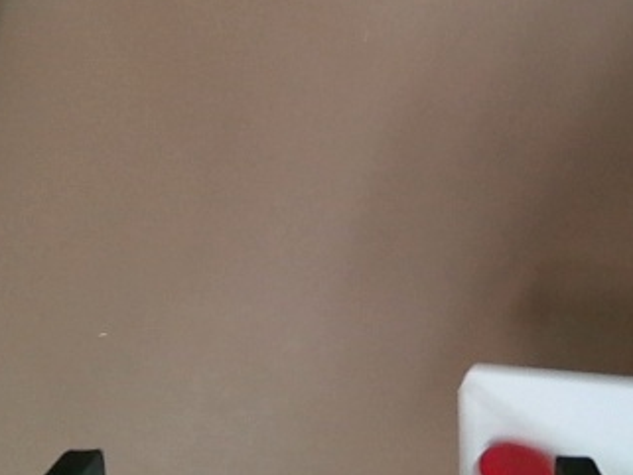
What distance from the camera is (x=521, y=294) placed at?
1.599 ft

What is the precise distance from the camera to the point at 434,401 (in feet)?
1.778

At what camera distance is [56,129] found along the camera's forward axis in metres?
0.557

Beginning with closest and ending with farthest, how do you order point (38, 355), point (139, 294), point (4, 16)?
point (4, 16) < point (139, 294) < point (38, 355)

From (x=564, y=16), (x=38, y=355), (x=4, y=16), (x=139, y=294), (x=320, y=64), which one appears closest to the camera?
(x=564, y=16)

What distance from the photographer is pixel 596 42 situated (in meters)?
0.410

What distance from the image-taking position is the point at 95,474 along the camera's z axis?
0.497 ft

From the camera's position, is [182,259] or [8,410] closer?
[182,259]

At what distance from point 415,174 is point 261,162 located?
10.5cm

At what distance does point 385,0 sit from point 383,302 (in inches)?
7.93

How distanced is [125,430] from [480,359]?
31.0 cm

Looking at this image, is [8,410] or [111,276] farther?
[8,410]

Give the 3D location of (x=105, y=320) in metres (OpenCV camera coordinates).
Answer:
(-0.162, 0.063, 0.613)

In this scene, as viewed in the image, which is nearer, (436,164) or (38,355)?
(436,164)

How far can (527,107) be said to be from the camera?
43.8cm

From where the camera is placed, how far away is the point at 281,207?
0.522 m

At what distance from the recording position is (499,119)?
0.447m

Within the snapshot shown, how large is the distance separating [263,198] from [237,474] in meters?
0.244

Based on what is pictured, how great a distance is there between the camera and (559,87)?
1.402 feet

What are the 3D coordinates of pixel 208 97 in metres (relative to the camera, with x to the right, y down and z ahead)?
(-0.071, -0.093, 0.507)

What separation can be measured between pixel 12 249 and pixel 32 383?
0.408 ft

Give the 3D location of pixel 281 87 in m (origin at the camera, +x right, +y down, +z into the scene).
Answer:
(-0.022, -0.096, 0.486)

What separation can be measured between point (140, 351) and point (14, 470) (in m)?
0.211
